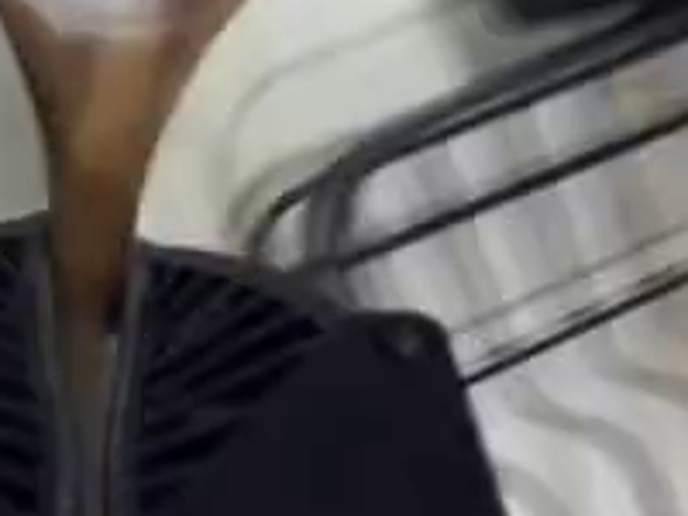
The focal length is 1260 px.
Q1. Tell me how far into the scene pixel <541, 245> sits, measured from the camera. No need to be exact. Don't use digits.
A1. three hundred eighty-eight millimetres

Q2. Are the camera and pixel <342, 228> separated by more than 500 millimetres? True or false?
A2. false

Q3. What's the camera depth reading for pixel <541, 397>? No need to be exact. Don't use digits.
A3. three hundred ninety-two millimetres

